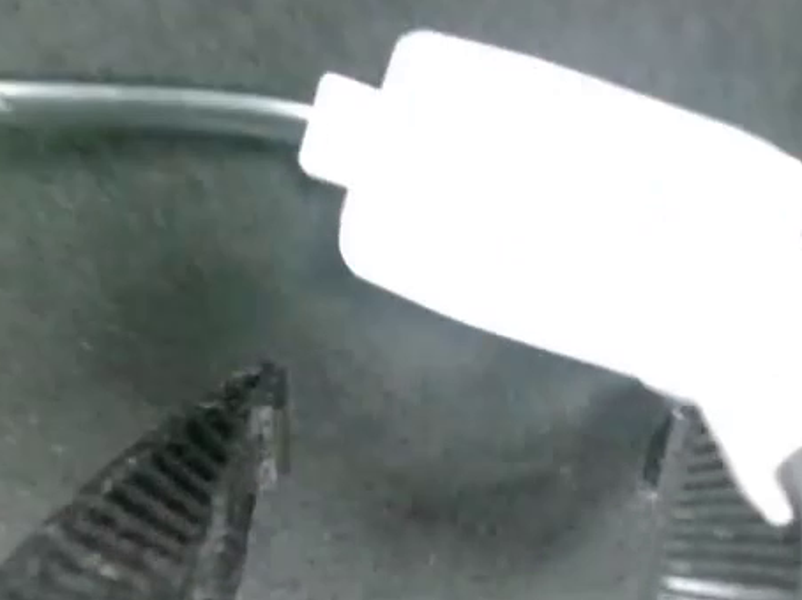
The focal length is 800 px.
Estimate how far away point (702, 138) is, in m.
0.101
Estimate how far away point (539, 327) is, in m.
0.109
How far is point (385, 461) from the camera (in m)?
0.135
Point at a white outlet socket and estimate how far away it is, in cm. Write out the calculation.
Position in the image: (567, 247)
Edge pixels: (552, 352), (693, 114)
Size in pixels = √((693 − 552)² + (352 − 114)²) = 277 px
True size ≈ 3.6 cm
Distance from the camera = focal length × true size / size in pixels = 800 × 3.6 / 277 = 10.4 cm
